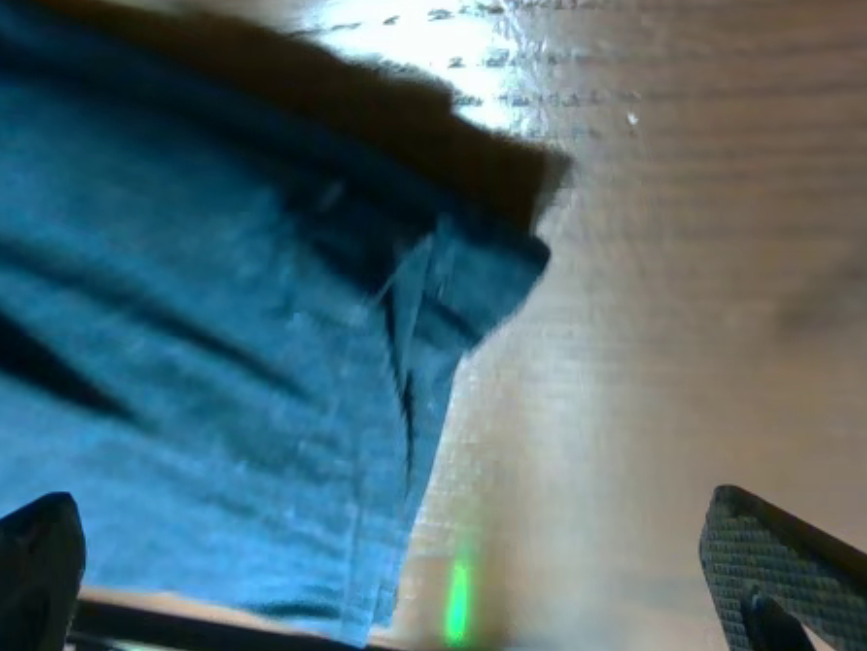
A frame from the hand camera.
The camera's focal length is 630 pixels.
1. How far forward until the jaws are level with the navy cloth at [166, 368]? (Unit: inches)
The navy cloth at [166, 368]: 1.7 inches.
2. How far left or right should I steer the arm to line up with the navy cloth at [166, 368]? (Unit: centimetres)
Looks like 4.7 centimetres left.
